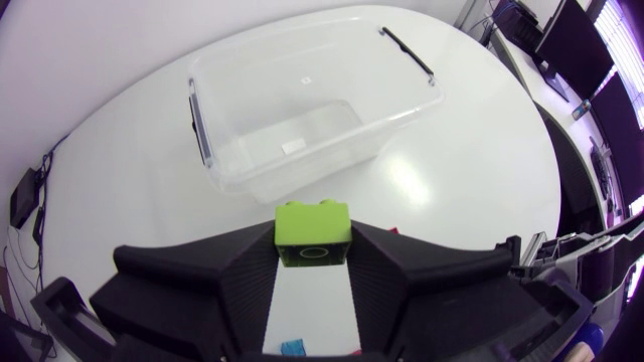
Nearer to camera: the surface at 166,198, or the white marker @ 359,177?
No white marker visible
Point to the lime brick, then give the depth in cm.
313,230, 9.3 cm
